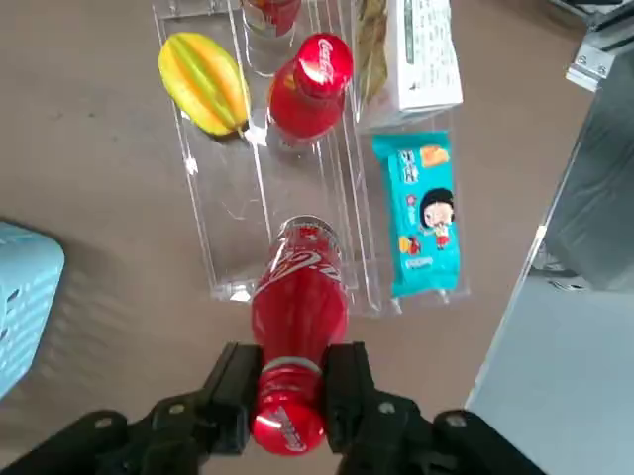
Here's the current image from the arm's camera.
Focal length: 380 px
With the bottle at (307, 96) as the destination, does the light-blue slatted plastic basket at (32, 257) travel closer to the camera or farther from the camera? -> closer
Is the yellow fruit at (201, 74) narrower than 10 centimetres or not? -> yes
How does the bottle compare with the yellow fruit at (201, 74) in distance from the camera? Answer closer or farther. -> closer
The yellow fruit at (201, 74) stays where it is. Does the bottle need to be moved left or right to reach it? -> left
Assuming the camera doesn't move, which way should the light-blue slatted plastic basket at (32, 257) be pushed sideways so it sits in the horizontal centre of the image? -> right
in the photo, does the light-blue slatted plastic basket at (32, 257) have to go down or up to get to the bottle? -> up
